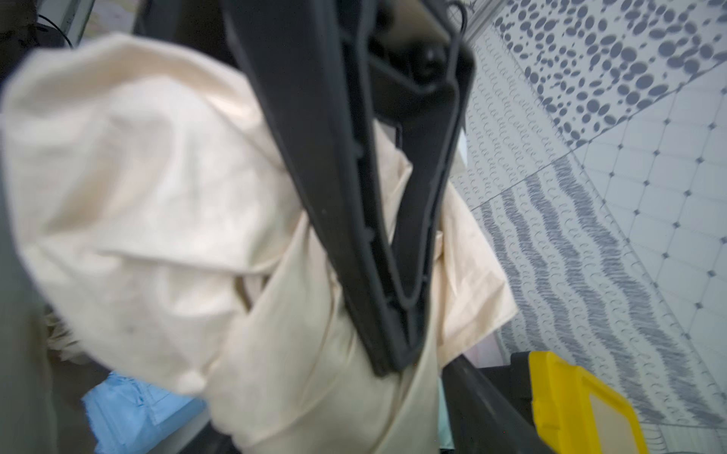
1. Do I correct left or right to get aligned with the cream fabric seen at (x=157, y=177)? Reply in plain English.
Measured against the claw, the cream fabric seen at (x=157, y=177) lies left.
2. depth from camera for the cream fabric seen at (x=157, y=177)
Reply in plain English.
The cream fabric seen at (x=157, y=177) lies at roughly 44 mm from the camera.
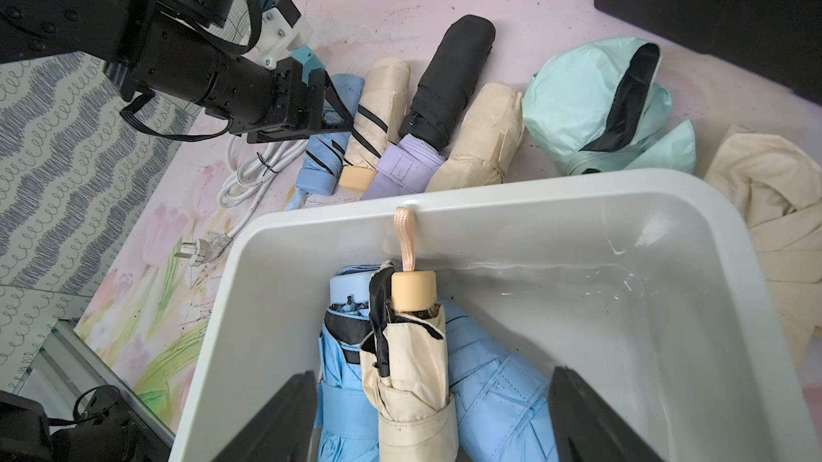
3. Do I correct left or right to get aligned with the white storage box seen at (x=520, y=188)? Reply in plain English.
Measured against the claw, the white storage box seen at (x=520, y=188) lies right.
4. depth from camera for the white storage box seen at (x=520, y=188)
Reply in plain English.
The white storage box seen at (x=520, y=188) lies at roughly 170 mm from the camera.
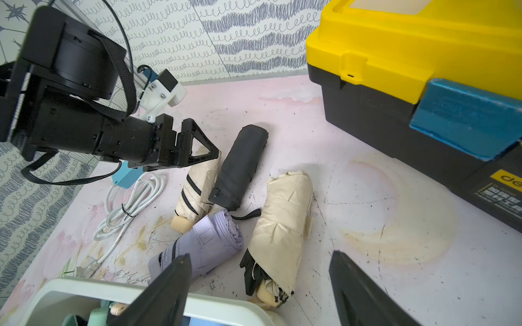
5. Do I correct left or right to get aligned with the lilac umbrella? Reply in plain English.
Measured against the claw, the lilac umbrella lies left.
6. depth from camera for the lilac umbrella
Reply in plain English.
The lilac umbrella lies at roughly 280 mm from the camera.
